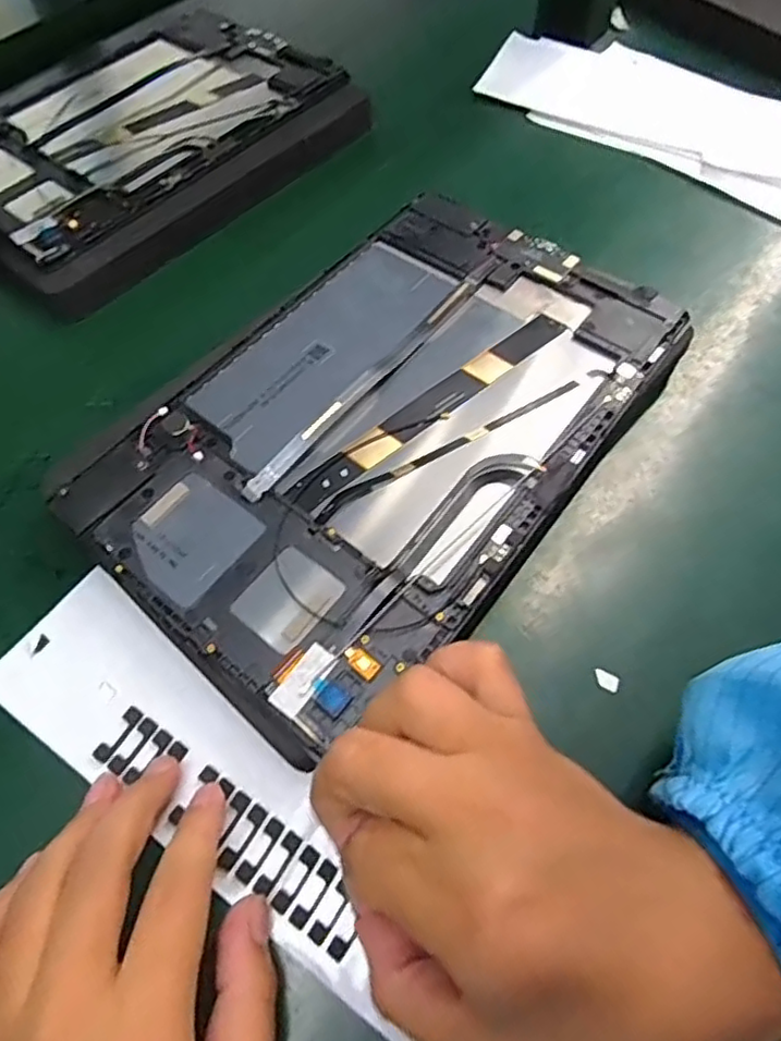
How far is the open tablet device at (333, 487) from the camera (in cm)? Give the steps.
Endpoints: (196, 667), (645, 286)
Real size ≈ 24.7 cm
Size in the image = √((645 - 196)² + (667 - 286)²) = 589 px
Focal length ≈ 660 px
Depth = focal length · real size / size in the image = 660 · 24.7 / 589 = 27.7 cm
